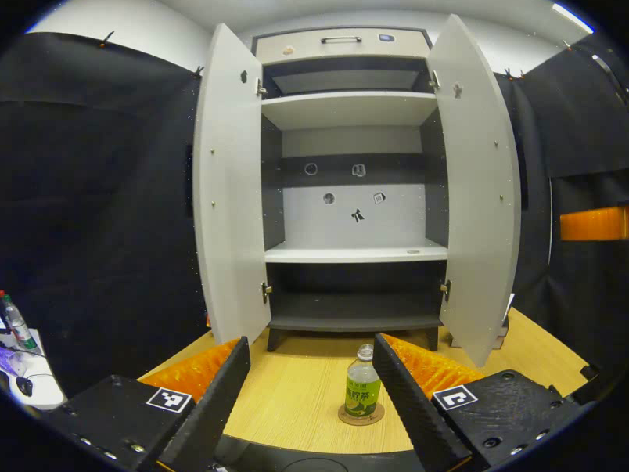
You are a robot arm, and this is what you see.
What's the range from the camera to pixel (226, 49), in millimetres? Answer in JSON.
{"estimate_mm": 355}
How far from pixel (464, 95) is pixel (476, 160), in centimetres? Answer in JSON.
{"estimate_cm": 15.9}
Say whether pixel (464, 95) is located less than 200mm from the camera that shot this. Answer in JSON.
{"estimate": false}
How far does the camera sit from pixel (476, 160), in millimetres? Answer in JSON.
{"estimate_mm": 380}
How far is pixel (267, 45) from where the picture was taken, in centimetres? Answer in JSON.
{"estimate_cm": 52.5}
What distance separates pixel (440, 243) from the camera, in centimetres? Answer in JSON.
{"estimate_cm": 64.3}
